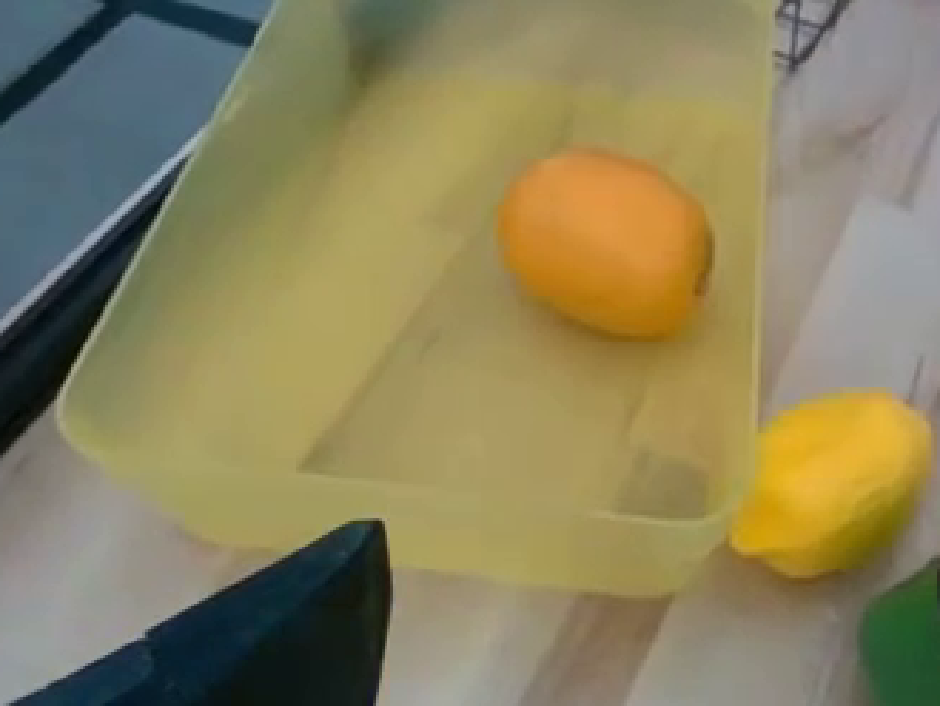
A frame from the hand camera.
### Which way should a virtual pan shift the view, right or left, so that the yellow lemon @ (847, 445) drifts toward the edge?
left

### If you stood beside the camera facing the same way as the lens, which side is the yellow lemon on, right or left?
right

